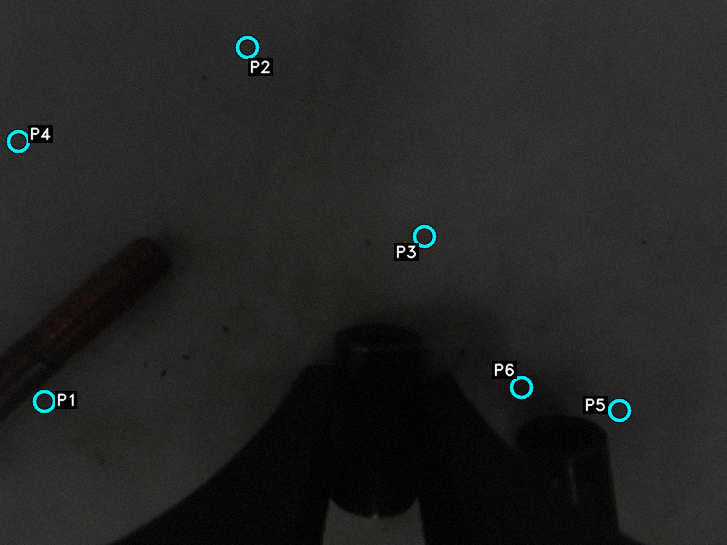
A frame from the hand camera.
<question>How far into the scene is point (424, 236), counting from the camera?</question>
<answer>12.0 cm</answer>
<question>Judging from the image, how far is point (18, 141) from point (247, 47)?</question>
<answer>4.9 cm</answer>
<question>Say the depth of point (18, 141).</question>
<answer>11.3 cm</answer>
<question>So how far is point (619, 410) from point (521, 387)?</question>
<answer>2.3 cm</answer>
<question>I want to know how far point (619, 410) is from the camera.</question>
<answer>12.7 cm</answer>
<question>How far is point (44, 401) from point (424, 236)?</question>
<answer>8.8 cm</answer>
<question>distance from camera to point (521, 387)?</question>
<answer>12.6 cm</answer>
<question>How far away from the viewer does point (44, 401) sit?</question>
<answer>12.1 cm</answer>
